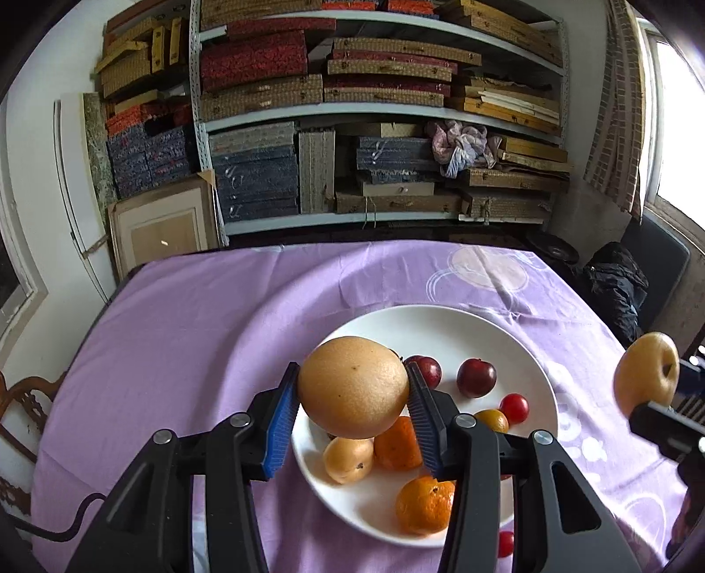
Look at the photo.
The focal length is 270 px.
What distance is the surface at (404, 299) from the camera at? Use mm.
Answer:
389 millimeters from the camera.
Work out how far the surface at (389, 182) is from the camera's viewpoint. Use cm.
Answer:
Somewhere near 115.2 centimeters.
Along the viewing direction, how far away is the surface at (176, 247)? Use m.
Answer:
It's roughly 1.057 meters from the lens.
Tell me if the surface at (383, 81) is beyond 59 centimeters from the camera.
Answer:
Yes
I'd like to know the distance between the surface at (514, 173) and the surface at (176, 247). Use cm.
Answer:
The distance is about 165.3 centimeters.
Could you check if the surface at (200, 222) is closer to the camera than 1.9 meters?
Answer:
Yes
